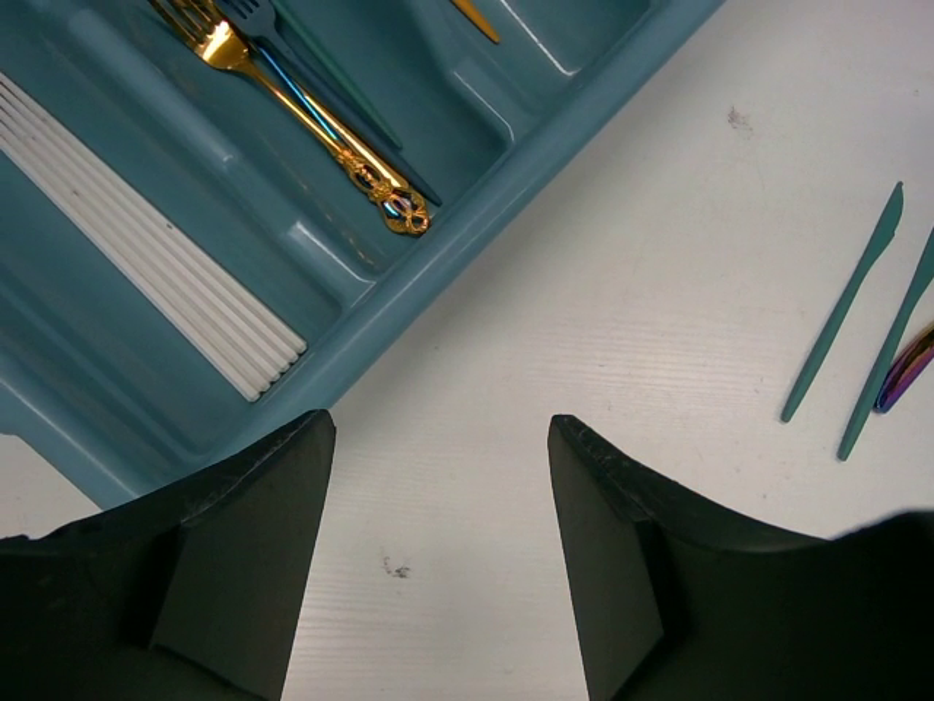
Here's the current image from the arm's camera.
Reading this image like a line of English text, which would you reach first, the gold utensil seen at (196, 21) or the gold handle seen at (403, 208)?
=> the gold utensil
In a pixel editor, which arrow, left or right, would you hold to drag a marker placed on the gold utensil seen at (196, 21) over to the gold handle seen at (403, 208)?
=> right
If the image were rotated by two quarter turns, would the tray seen at (105, 387) sit on the left or right?
=> right
Reading the picture as a north-up map, is the gold handle seen at (403, 208) further north than the gold utensil seen at (196, 21)?
=> no
